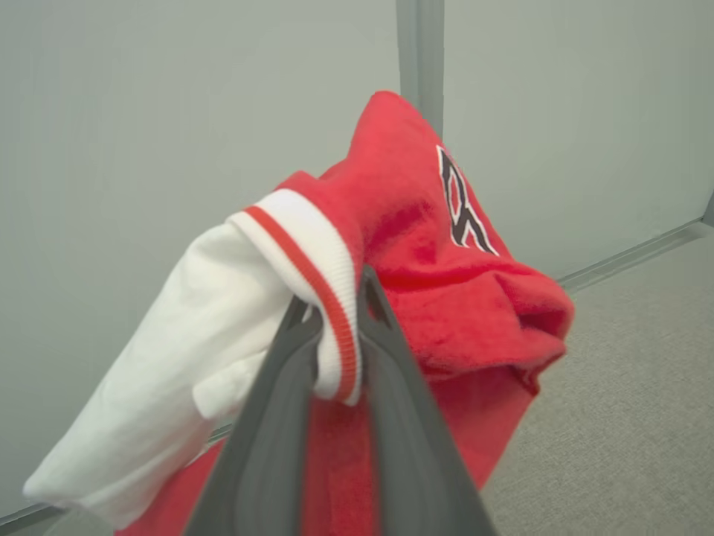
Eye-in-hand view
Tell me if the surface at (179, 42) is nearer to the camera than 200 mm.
No
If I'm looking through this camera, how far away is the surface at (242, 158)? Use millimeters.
467 mm
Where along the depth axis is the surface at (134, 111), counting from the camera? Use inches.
15.3 in
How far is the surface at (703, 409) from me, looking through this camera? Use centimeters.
36.0 cm
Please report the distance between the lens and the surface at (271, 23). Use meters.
0.404 m
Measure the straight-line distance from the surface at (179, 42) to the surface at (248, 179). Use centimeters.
17.6 cm
